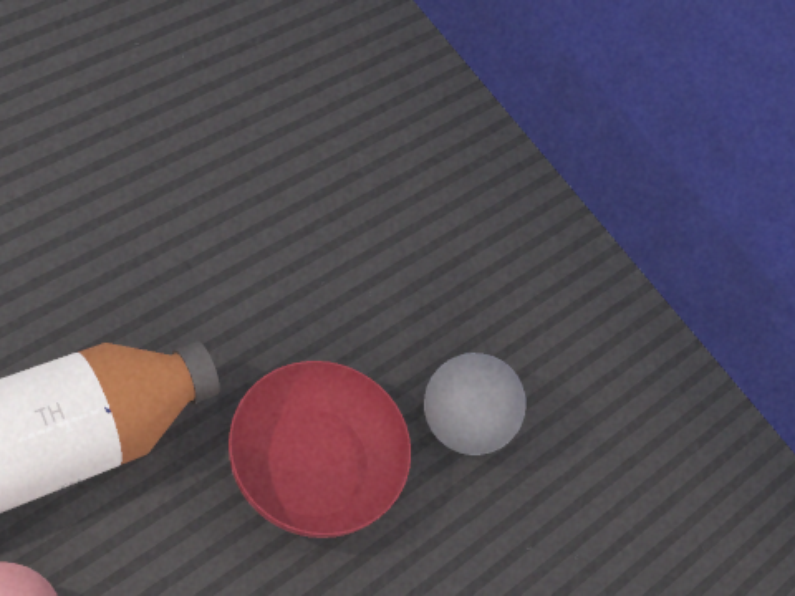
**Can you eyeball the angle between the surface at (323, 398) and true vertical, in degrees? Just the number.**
52

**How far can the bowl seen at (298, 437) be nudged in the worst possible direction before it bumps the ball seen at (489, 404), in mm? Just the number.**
15

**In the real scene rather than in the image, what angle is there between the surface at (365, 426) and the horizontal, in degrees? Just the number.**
37

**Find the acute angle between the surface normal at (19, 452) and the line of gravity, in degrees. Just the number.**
31

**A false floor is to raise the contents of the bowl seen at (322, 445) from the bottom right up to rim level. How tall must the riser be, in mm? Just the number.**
26

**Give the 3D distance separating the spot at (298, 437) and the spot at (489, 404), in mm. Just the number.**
107

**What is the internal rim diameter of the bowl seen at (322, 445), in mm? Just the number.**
95

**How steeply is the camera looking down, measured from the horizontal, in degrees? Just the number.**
59

